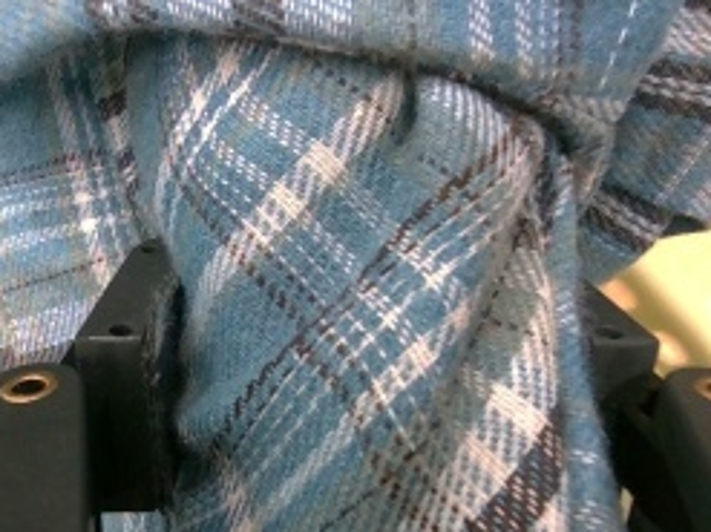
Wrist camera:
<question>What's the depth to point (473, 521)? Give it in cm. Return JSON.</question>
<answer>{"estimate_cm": 6.9}</answer>
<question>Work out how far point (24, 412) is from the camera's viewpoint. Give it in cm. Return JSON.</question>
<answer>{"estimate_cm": 6.6}</answer>
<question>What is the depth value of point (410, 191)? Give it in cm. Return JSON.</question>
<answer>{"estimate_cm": 7.9}</answer>
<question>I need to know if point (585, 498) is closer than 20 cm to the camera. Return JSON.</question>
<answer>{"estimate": true}</answer>
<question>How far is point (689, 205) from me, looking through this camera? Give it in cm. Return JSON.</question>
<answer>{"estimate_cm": 10.1}</answer>
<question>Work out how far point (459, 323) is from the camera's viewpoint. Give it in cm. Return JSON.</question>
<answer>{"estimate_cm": 7.3}</answer>
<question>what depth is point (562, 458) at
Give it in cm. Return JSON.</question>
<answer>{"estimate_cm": 7.2}</answer>
